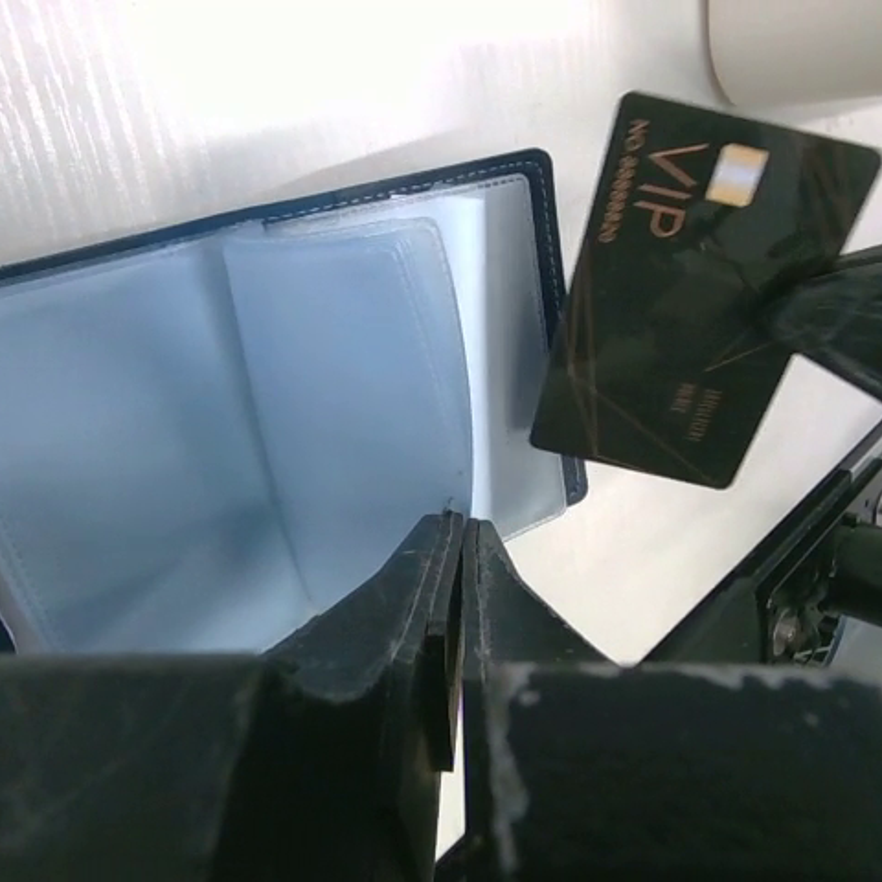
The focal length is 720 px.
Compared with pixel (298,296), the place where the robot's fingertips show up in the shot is lower.
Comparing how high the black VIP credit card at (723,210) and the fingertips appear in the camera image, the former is higher.
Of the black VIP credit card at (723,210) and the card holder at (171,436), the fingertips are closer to the card holder.
